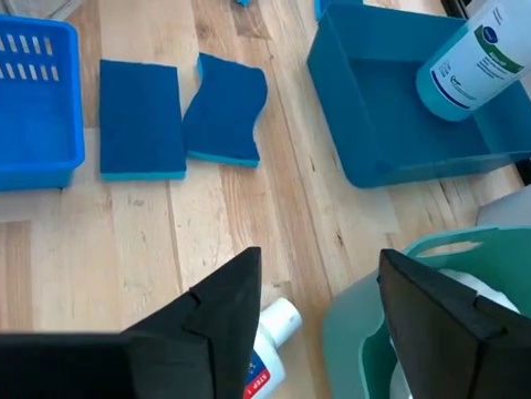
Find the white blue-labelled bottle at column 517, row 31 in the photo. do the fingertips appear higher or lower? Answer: In the photo, the fingertips appear lower than the white blue-labelled bottle at column 517, row 31.
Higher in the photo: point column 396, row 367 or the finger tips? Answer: The finger tips are higher in the photo.
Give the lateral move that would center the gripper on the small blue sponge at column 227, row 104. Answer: It's 6.6cm to the left.
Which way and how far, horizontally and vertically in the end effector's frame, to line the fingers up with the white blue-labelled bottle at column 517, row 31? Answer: Move 21.0cm to the right and 8.8cm up.
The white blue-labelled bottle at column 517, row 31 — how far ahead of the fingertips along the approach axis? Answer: About 28.4cm along the axis.
